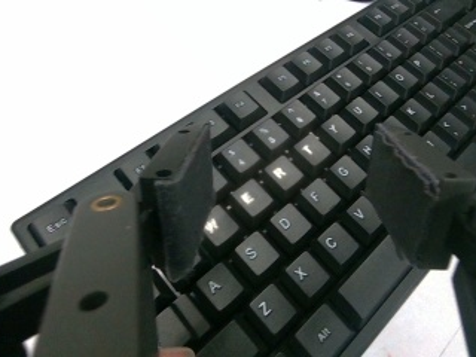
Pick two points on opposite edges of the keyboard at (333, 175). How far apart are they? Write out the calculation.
Physical span ≈ 13.0 cm
Edge pixels: (267, 68), (407, 296)
Apparent span = √((407 − 267)² + (296 − 68)²) = 268 px
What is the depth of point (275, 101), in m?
0.167
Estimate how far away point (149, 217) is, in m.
0.078
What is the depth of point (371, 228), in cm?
13.8
